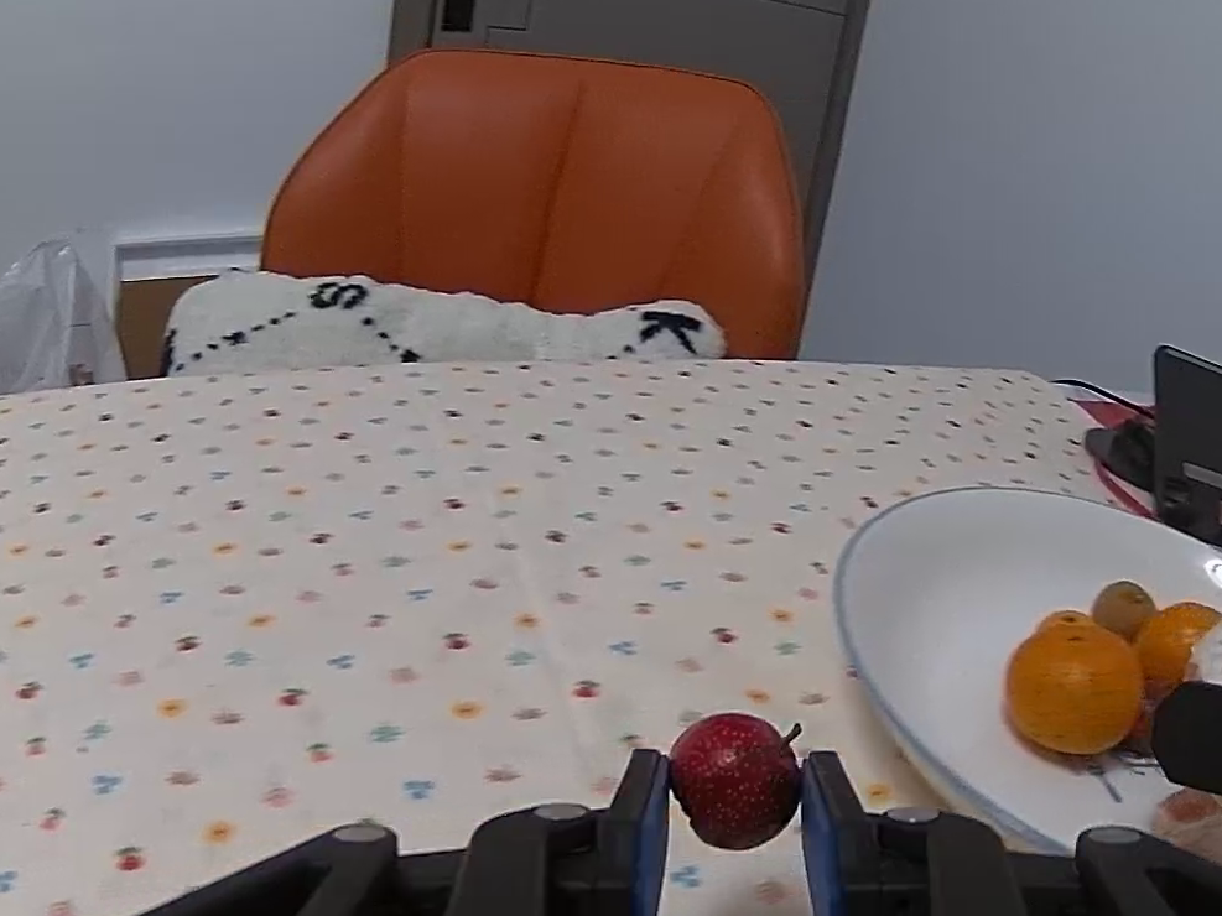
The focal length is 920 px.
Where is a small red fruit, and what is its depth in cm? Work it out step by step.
Pixel: (734, 781)
Edges: (734, 713), (734, 851)
Size in the image = 851 − 713 = 138 px
Physical size ≈ 2.4 cm
Depth = focal length × physical size ÷ size in the image = 920 × 2.4 ÷ 138 = 16.0 cm
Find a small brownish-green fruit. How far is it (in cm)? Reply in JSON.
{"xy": [1124, 605], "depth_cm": 31.2}
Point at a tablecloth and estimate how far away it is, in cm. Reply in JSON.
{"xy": [255, 571], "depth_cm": 28.8}
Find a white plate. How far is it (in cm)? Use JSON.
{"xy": [949, 571], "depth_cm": 32.1}
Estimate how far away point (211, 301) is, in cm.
65.8
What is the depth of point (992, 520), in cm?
33.7
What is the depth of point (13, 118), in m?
1.073
